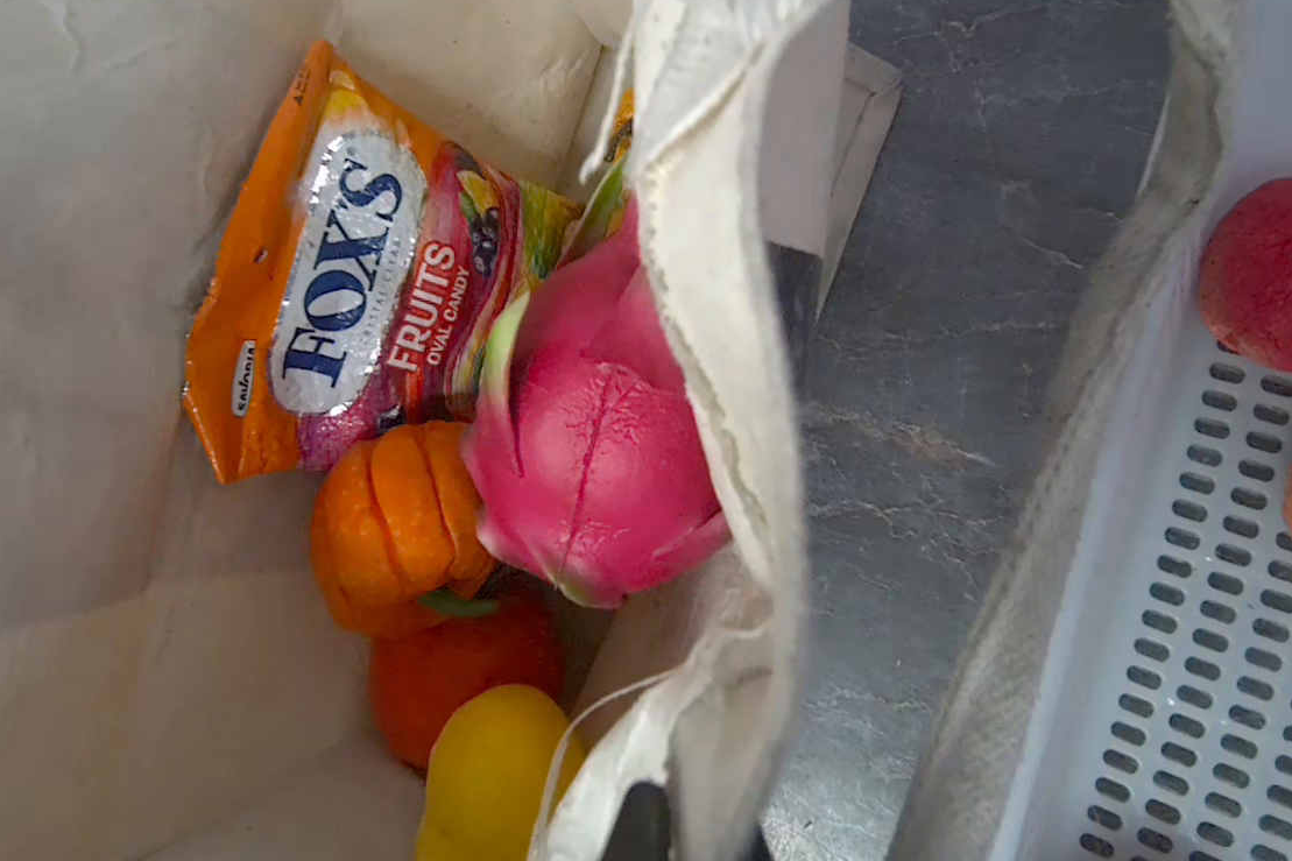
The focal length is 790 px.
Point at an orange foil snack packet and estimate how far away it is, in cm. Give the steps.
Pixel: (385, 241)
Opposite edges: (256, 474), (444, 138)
Size in pixels = √((444 − 256)² + (474 − 138)²) = 385 px
Actual size ≈ 12.2 cm
Distance = focal length × actual size / size in pixels = 790 × 12.2 / 385 = 25.0 cm
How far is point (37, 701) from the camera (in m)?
0.22
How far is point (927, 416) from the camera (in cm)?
31.5
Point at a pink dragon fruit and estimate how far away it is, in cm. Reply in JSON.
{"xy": [587, 459], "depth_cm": 21.3}
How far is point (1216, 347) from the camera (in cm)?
28.0
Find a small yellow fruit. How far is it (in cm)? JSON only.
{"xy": [501, 732], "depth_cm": 25.9}
